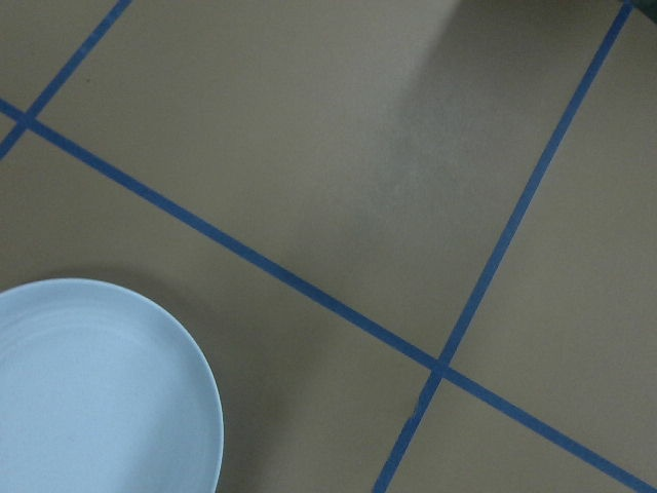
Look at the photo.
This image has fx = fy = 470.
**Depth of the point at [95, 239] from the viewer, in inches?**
Approx. 15 in

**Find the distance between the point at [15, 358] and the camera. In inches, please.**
Approx. 14 in

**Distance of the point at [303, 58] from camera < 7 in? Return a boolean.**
False

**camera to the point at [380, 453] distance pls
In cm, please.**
Approx. 37 cm

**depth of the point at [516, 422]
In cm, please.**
Approx. 38 cm

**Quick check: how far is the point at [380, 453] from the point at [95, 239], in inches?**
Approx. 11 in

